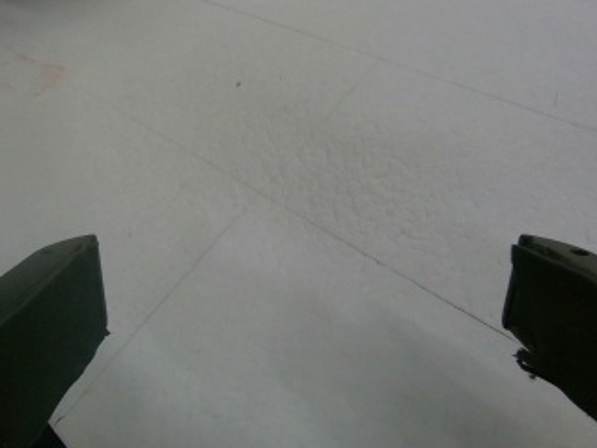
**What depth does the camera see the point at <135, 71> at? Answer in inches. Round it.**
8 inches

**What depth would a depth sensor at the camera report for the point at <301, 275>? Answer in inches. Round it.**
6 inches

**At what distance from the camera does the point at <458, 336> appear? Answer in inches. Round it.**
5 inches

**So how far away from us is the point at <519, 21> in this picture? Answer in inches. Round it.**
8 inches

